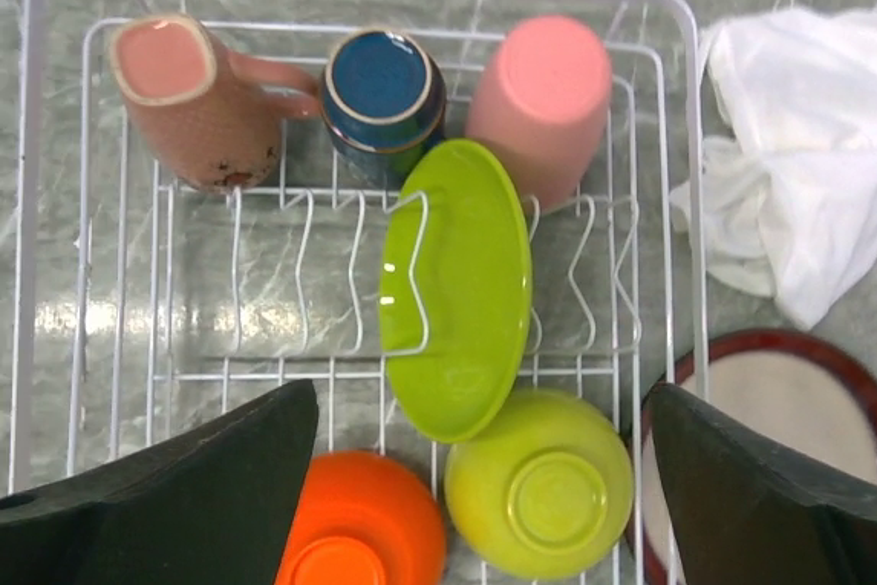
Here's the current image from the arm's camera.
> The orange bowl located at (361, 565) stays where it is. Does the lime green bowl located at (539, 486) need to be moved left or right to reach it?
left
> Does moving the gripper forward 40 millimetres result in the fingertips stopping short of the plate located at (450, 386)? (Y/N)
Y
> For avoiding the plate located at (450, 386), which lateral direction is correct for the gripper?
right
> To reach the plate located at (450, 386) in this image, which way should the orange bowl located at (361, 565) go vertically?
up
